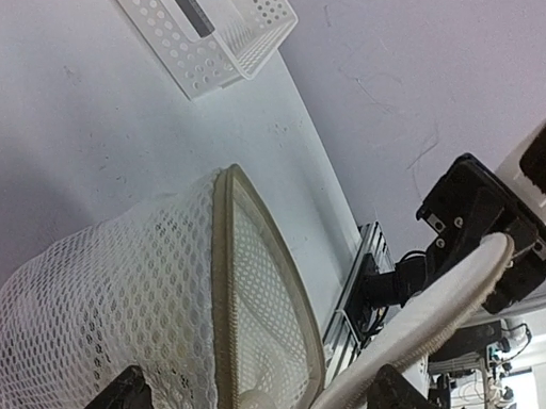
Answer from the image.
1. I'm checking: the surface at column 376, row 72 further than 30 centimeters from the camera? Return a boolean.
true
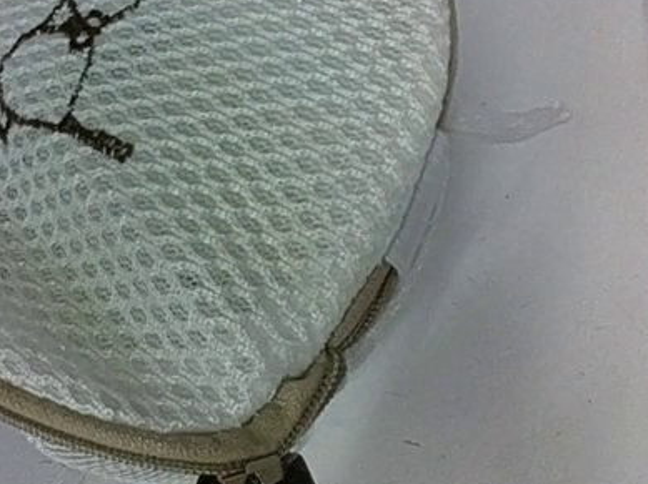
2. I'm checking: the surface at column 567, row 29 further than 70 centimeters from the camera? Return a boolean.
false
